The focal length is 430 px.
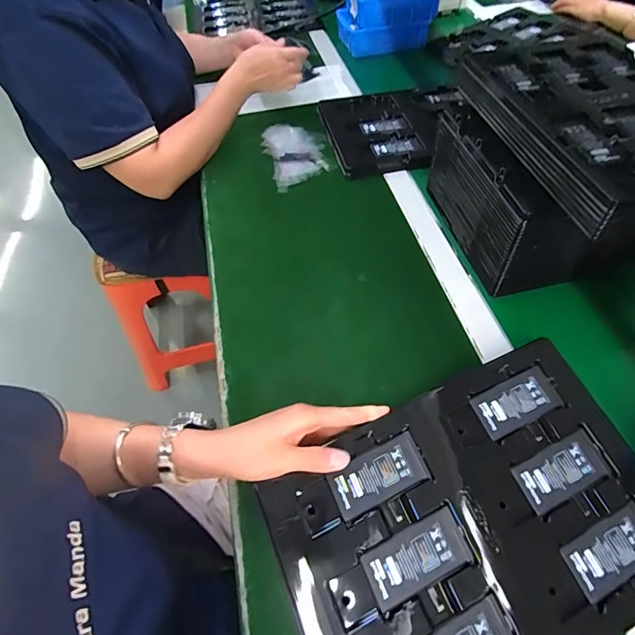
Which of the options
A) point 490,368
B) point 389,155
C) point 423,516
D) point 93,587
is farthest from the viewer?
point 389,155

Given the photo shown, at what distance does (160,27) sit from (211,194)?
35.7cm

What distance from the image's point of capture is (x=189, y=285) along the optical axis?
40.11 inches

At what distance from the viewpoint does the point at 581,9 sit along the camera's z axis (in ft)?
3.208

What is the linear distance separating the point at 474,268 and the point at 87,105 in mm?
563

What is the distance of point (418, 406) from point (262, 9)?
1.242 m

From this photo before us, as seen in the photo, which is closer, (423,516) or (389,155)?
(423,516)

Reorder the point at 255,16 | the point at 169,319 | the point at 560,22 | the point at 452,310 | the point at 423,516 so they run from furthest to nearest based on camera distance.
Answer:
the point at 169,319
the point at 255,16
the point at 560,22
the point at 452,310
the point at 423,516

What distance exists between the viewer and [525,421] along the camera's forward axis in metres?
0.417

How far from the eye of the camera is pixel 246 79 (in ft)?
2.279

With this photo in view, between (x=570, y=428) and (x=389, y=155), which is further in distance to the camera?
(x=389, y=155)

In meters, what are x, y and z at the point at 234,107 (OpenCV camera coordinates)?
(-0.145, -0.369, 0.724)

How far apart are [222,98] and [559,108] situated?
0.522 meters

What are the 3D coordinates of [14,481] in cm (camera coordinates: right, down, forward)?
(-16.8, 8.9, 25.9)

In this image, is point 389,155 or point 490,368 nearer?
point 490,368

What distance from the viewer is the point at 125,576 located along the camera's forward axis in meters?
0.281

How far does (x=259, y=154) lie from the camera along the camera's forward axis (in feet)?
2.418

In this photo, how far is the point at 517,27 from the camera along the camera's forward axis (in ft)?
3.098

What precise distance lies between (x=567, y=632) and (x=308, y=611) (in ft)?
0.673

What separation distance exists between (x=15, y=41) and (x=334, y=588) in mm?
700

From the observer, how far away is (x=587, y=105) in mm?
464

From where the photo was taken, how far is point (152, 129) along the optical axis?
64.7 cm

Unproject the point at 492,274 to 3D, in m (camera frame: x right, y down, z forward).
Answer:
(0.226, -0.057, 0.532)
